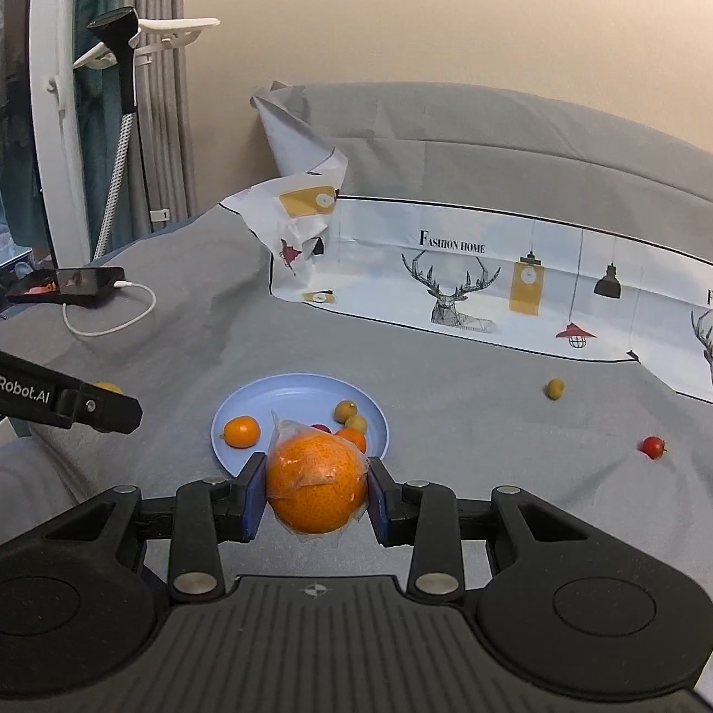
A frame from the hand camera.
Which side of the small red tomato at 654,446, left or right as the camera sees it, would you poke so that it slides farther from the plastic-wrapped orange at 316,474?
left
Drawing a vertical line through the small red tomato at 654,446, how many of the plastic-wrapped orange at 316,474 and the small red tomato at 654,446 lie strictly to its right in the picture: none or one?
none
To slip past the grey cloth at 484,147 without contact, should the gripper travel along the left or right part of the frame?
left
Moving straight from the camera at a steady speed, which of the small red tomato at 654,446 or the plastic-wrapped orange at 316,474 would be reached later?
the small red tomato
